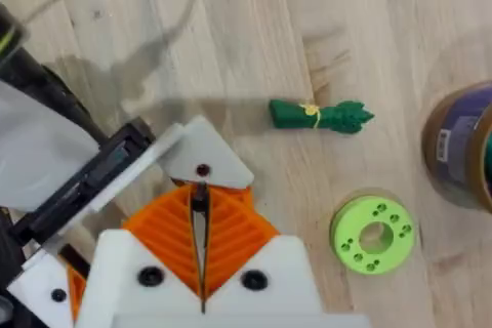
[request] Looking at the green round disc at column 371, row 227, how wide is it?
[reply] Looks like 8.7 cm.
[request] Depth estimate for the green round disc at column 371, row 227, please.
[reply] Approximately 42.6 cm.
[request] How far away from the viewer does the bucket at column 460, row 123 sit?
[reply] Close to 34.8 cm.
